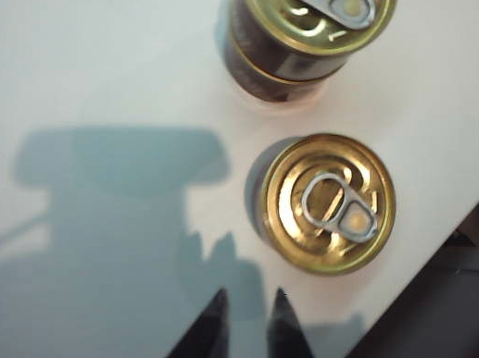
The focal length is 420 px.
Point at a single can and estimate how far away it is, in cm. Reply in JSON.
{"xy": [330, 203], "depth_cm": 16.3}
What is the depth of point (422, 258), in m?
0.205
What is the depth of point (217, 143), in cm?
19.2
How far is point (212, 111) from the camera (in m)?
0.194
